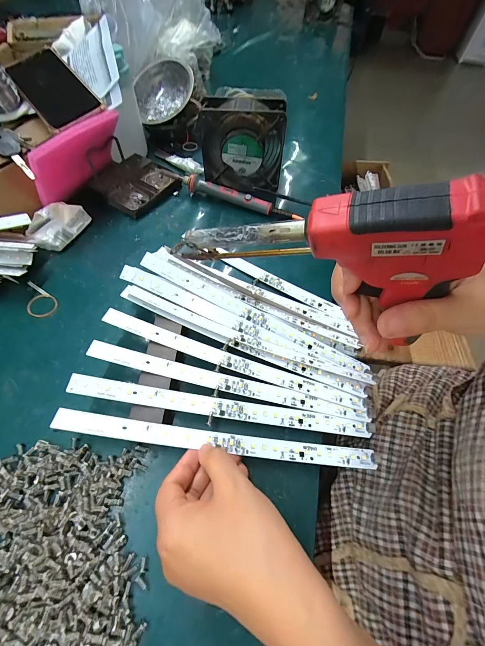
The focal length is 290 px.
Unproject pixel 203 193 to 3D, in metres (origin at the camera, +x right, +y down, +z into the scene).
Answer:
(-0.062, -0.209, 0.473)

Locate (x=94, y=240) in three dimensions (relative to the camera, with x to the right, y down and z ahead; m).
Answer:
(-0.215, -0.119, 0.425)

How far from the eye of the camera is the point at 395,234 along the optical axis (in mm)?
143

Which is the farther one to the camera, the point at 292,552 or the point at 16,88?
the point at 16,88

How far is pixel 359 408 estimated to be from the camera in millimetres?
287

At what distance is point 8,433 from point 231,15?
152.5 cm

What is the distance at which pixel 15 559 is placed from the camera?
214 mm

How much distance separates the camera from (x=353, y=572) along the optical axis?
0.982 ft

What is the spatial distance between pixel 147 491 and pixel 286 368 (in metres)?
0.170

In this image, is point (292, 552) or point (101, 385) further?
point (101, 385)

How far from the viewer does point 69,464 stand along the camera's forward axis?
10.06 inches

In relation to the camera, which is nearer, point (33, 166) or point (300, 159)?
point (33, 166)

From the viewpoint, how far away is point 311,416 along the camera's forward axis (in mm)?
283

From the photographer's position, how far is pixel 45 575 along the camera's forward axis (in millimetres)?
211

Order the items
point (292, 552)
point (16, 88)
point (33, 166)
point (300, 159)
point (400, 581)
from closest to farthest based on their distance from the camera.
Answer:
point (292, 552), point (400, 581), point (33, 166), point (16, 88), point (300, 159)

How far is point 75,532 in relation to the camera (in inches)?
9.03

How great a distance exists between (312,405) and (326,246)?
17.8 cm

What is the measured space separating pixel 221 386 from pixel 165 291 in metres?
0.130

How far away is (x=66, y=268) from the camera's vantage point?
0.394 m

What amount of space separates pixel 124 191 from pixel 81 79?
0.151 metres

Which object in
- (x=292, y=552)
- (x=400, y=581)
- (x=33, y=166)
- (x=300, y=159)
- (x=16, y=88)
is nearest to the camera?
(x=292, y=552)

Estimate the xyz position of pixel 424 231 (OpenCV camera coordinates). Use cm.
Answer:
(8.6, -4.3, 13.8)

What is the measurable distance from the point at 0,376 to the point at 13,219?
8.08 inches
